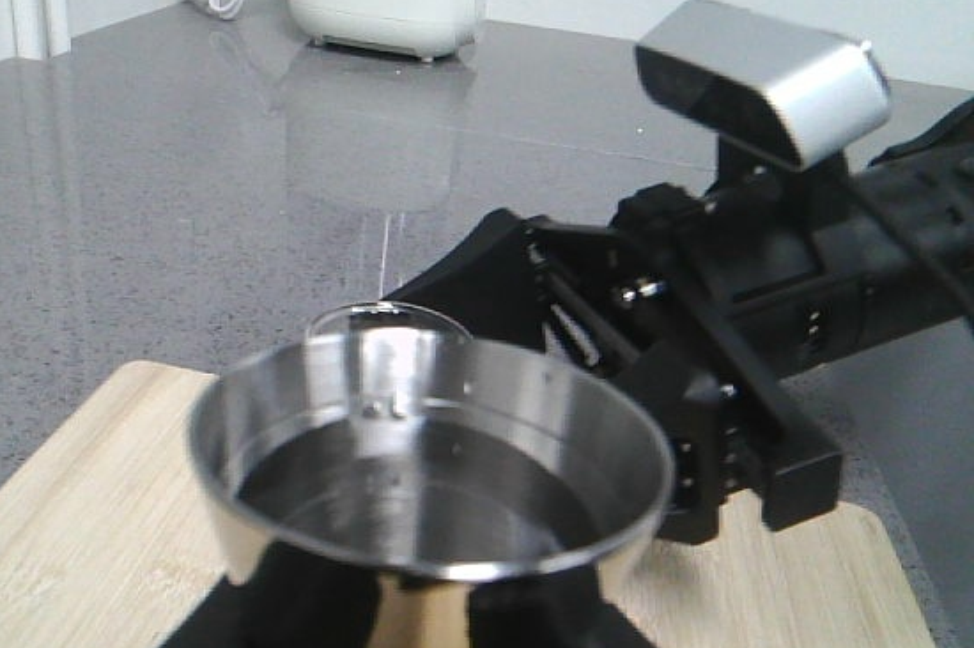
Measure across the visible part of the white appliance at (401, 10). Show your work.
Physical span ≈ 20.6 cm
Opposite edges: (291, 10), (484, 10)
Span in the image = 484 − 291 = 193 px
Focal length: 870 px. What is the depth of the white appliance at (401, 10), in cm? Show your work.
Depth = focal length × physical span ÷ span in the image = 870 × 20.6 ÷ 193 = 92.9 cm
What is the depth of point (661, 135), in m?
0.796
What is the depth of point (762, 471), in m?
0.211
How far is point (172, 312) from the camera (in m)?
0.405
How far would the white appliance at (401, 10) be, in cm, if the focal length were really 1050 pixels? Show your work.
Depth = focal length × physical span ÷ span in the image = 1050 × 20.6 ÷ 193 = 112.1 cm
